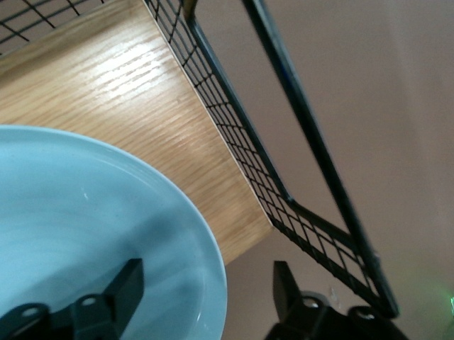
The plate at pixel x=85, y=212 — depth? (in inches) Leave out the unit. 5.2
From what the wrist cam shows, up or down to be dead-on the plate at pixel x=85, y=212? up
Based on this wrist cam shot, is the plate at pixel x=85, y=212 left of where the TCP is now? (Y/N) Y.
